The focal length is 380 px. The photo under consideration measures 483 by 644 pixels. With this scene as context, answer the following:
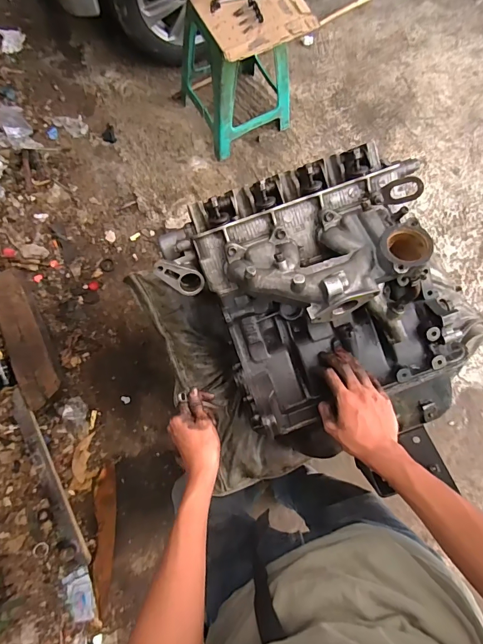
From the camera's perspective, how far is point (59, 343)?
1.279 m

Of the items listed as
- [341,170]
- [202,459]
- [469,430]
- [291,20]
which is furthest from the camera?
[469,430]

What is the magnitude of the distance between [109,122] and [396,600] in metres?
1.634

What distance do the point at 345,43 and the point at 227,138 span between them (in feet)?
2.303

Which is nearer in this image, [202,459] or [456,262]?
[202,459]

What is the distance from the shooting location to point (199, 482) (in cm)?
49.3

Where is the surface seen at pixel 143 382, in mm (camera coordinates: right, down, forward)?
(-328, 201, 1261)

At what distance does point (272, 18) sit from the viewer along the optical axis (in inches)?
41.02

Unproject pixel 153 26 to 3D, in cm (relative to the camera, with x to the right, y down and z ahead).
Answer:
(-31.7, -106.3, 133.8)

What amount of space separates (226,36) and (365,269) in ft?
3.014

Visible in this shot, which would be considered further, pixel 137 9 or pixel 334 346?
pixel 137 9

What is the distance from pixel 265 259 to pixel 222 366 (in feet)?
1.009

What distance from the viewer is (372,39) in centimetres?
155.6

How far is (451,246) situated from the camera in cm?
139.3

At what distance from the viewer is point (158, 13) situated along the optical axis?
1.316m

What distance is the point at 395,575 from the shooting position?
405 mm

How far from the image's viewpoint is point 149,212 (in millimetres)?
1394

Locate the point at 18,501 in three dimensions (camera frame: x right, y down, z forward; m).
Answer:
(-0.661, 0.529, 1.117)

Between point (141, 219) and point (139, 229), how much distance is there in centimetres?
3.9

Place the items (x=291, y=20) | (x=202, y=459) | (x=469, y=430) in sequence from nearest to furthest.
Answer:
(x=202, y=459) → (x=291, y=20) → (x=469, y=430)

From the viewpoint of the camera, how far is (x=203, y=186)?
1449mm

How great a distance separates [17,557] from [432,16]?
248.5 centimetres

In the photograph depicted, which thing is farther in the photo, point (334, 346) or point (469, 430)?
point (469, 430)
